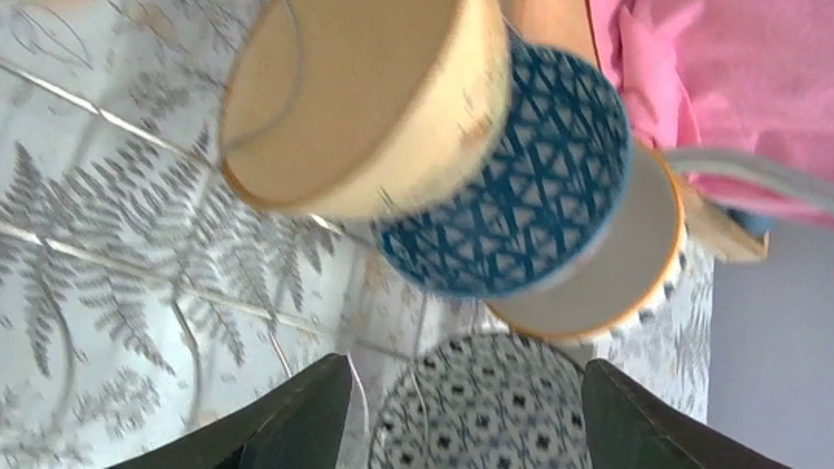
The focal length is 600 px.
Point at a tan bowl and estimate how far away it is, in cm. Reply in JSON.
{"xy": [394, 118], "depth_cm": 15.5}
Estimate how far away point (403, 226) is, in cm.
25.9
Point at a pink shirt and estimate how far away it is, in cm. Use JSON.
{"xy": [796, 40], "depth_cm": 46.2}
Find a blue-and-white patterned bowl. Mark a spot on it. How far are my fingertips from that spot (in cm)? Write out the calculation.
Where the fingertips would meet: at (455, 335), depth ≈ 14.9 cm
Blue-and-white patterned bowl: at (549, 190), depth ≈ 24.2 cm
Ahead = object depth - fingertip depth = 24.2 - 14.9 = 9.3 cm
Right of the fingertips ≈ 3.5 cm
Down from the fingertips ≈ -4.7 cm
Straight-line distance = √(ahead² + right² + down²) = √(9.3² + 3.5² + (-4.7)²) = 11.0 cm
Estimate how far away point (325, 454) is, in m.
0.09
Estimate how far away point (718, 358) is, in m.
0.78
